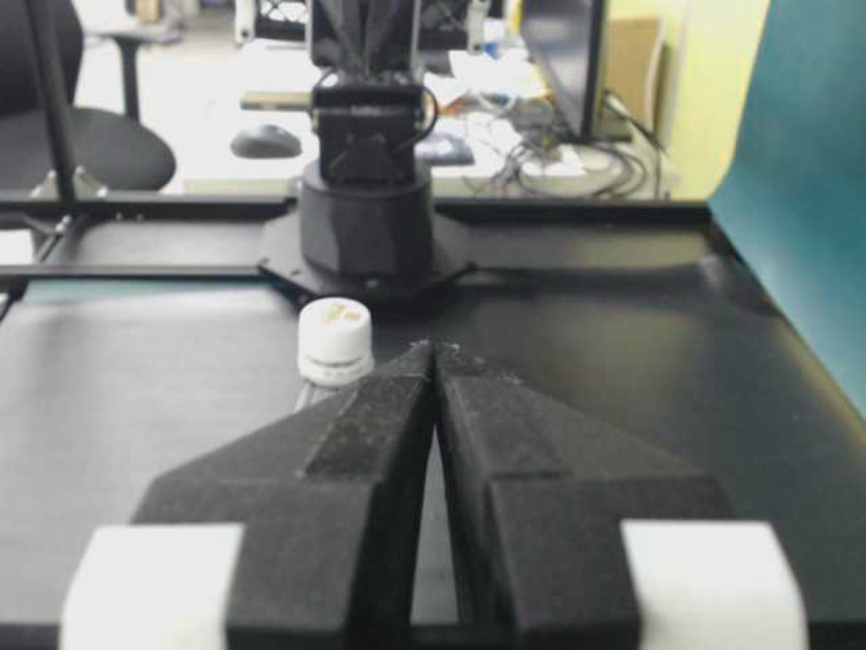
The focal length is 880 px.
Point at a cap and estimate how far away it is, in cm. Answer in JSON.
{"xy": [333, 339], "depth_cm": 37.1}
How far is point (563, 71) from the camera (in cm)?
114.7
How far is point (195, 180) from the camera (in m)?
1.12
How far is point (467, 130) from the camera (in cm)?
125.7
